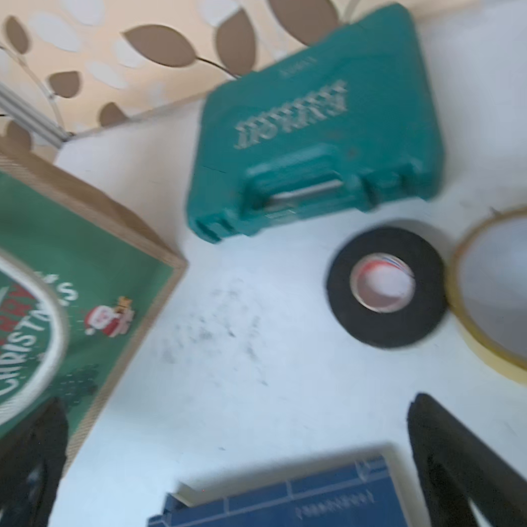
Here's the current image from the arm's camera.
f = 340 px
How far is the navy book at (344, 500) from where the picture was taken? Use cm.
21.6
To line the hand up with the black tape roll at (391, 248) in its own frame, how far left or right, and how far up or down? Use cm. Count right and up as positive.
[12.4, -4.6]
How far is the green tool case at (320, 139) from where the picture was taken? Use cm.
30.3
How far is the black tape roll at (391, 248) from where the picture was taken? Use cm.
26.5
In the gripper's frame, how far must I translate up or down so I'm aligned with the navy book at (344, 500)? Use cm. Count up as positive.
-15.6
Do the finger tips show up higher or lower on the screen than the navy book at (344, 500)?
higher
